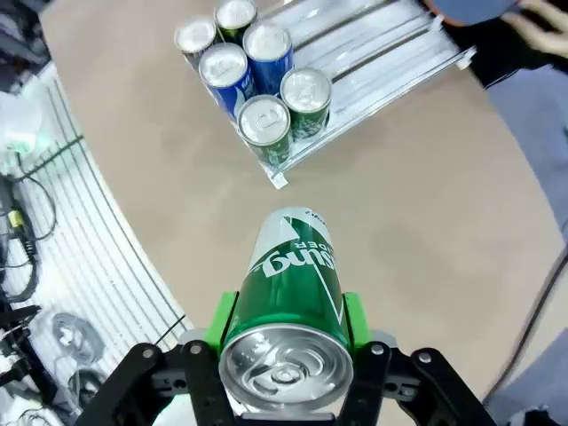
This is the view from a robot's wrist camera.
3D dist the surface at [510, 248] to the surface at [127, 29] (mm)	756
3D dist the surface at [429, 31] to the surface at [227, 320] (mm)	529
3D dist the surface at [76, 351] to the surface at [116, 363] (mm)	110
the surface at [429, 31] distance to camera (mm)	419
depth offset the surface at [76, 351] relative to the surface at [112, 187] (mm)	137
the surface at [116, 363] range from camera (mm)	605
